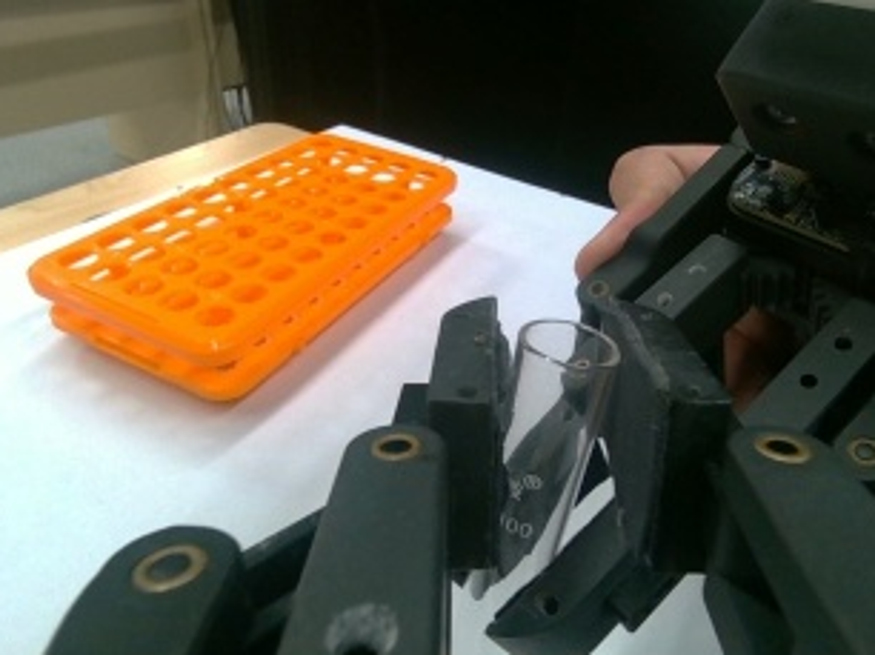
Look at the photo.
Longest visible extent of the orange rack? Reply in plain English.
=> Around 23.9 cm, longest side.
